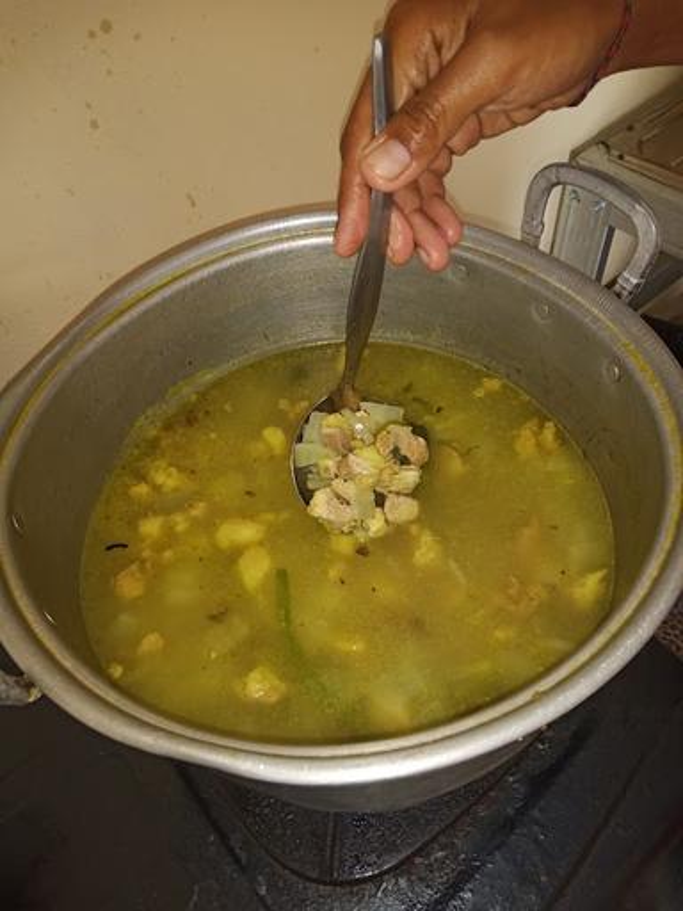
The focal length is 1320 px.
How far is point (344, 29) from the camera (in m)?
0.546
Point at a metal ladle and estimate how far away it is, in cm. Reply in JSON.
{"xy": [361, 273], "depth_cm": 52.2}
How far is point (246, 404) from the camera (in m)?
0.575
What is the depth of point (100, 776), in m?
0.513
